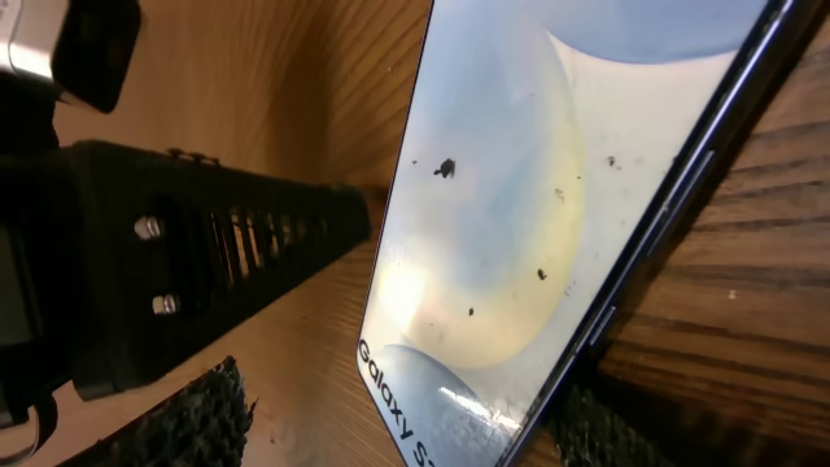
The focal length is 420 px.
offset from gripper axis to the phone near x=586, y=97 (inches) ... 1.3 to the right, then 2.4 up
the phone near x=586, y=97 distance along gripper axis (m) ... 0.011
